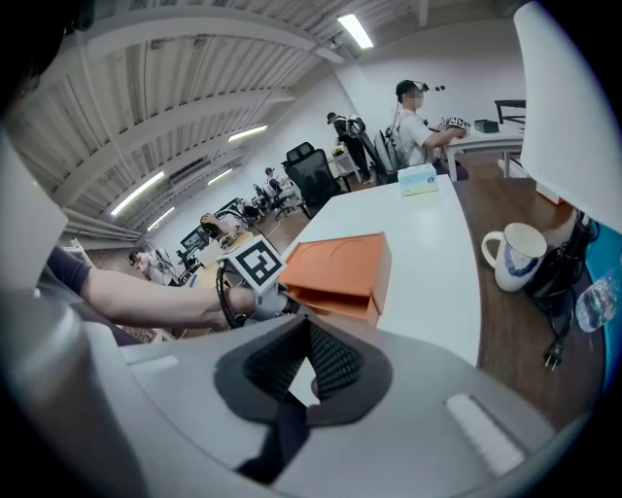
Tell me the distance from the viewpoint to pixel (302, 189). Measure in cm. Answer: 172.4
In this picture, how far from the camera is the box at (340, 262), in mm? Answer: 285
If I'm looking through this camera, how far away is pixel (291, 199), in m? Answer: 3.832
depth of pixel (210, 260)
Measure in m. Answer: 1.203
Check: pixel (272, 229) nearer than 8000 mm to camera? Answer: Yes
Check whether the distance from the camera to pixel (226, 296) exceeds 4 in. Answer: Yes
